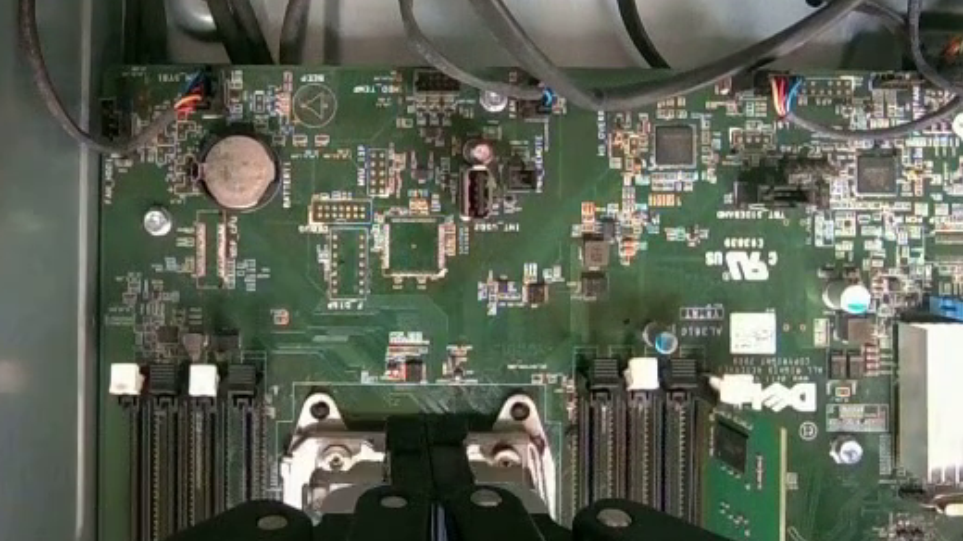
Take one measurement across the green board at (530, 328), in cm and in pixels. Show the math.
Actual size ≈ 22.5 cm
Edges: (101, 315), (893, 340)
Apparent size = √((893 - 101)² + (340 - 315)²) = 792 px
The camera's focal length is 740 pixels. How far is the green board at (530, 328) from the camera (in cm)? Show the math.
Distance = focal length · actual size / apparent size = 740 · 22.5 / 792 = 21.0 cm
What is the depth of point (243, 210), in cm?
20.5
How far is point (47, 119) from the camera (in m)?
0.180
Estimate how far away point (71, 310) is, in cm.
19.4
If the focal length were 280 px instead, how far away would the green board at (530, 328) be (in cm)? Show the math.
Distance = focal length · actual size / apparent size = 280 · 22.5 / 792 = 8.0 cm
